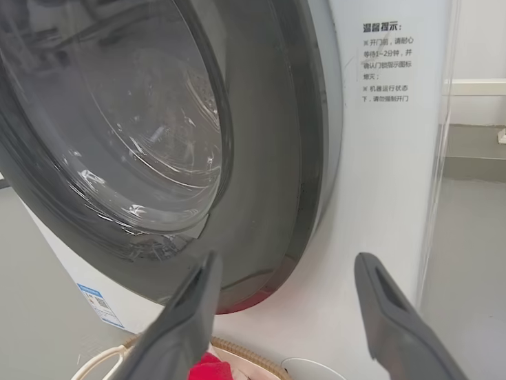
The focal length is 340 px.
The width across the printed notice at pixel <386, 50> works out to 0.036 metres.
